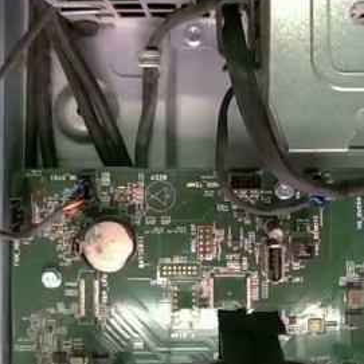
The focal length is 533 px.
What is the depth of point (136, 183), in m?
0.21
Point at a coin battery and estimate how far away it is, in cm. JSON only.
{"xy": [104, 246], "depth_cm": 20.8}
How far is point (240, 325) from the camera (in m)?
0.14
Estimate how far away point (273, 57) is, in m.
0.14
